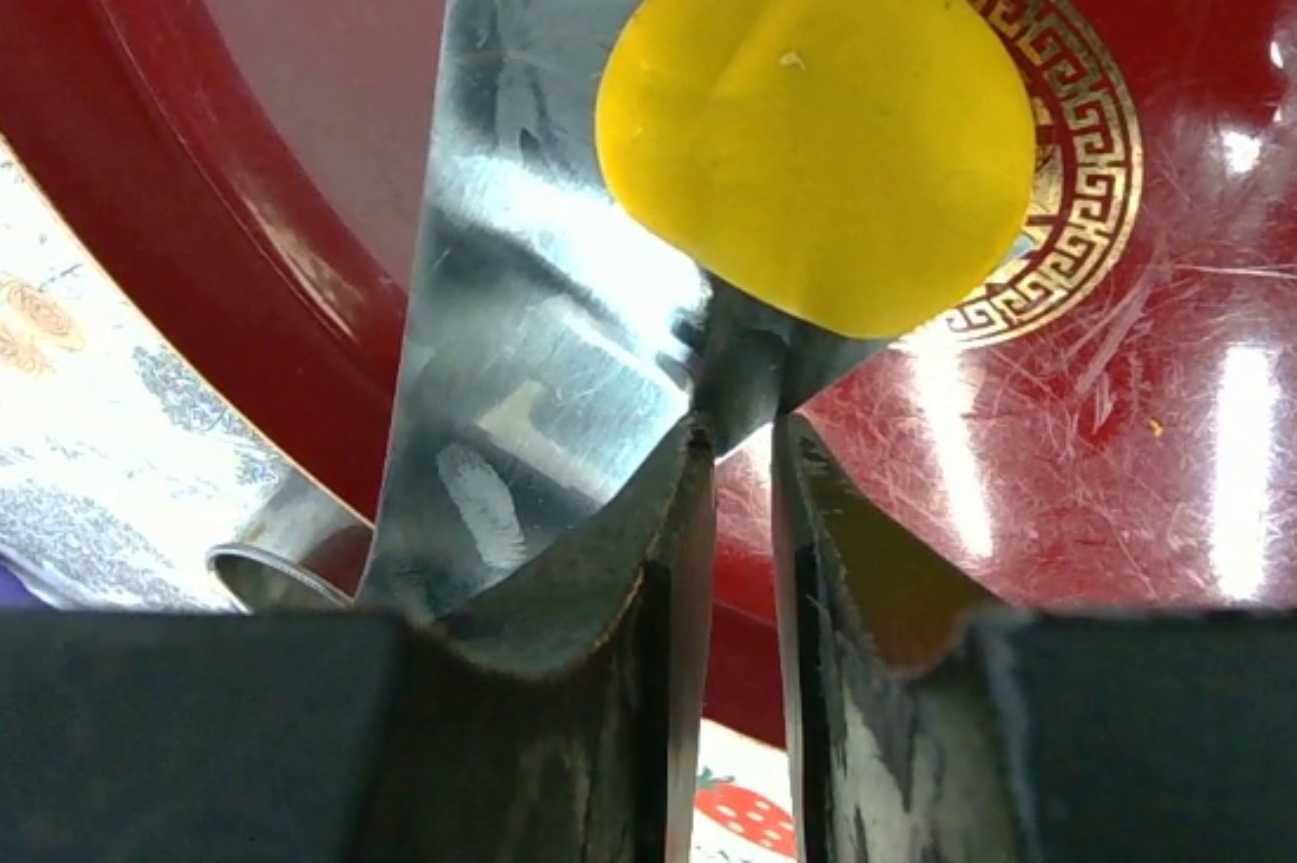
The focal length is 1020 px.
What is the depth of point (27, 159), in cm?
17.6
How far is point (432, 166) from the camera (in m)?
0.148
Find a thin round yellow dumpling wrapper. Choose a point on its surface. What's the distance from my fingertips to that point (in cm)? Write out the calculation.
Where the fingertips would meet: at (741, 435), depth ≈ 14.9 cm
Thin round yellow dumpling wrapper: at (817, 133), depth ≈ 11.4 cm
Forward = object depth - fingertip depth = 11.4 - 14.9 = -3.5 cm
Right of the fingertips ≈ 0.9 cm
Down from the fingertips ≈ -3.8 cm
Straight-line distance = √(forward² + right² + down²) = √((-3.5)² + 0.9² + (-3.8)²) = 5.2 cm
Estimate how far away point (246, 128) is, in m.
0.187
